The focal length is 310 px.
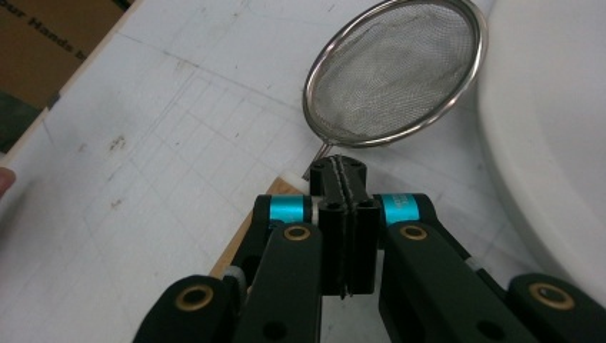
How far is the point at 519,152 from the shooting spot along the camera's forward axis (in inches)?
3.27

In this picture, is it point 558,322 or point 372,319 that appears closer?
point 558,322

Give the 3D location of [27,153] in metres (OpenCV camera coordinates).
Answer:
(-0.274, -0.017, 0.308)

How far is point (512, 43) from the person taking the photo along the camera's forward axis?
0.322 feet

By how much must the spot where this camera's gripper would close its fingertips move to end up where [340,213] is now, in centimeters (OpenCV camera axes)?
(0.0, 0.4, -3.8)

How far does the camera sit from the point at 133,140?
0.21 m

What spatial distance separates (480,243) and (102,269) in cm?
18.2

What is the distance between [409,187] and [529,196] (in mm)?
35

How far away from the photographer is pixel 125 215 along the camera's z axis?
7.11 inches

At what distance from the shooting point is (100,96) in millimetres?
283

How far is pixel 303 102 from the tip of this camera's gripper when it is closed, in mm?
44

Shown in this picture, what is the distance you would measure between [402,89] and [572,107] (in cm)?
5.6

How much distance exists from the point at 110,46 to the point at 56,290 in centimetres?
26.1

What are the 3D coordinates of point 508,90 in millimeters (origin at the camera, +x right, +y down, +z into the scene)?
(61, -24, 92)

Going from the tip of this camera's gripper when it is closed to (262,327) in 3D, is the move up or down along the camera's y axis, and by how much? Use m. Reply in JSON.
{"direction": "down", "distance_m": 0.016}

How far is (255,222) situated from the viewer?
8.4 cm

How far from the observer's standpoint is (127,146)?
0.706ft

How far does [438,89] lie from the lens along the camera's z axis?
11.7cm

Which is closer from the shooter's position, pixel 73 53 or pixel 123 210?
pixel 123 210

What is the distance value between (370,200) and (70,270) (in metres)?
0.19

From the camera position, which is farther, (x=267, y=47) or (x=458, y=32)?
(x=267, y=47)

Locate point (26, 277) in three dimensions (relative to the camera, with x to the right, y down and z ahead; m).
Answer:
(-0.181, 0.070, 0.202)

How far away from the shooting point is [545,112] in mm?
84

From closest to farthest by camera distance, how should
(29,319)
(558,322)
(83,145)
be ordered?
(558,322) → (29,319) → (83,145)

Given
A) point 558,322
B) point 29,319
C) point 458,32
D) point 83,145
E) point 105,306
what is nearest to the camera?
point 558,322

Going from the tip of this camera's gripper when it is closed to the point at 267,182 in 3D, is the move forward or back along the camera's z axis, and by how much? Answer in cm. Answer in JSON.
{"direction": "forward", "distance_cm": 2.6}

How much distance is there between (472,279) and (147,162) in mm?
190
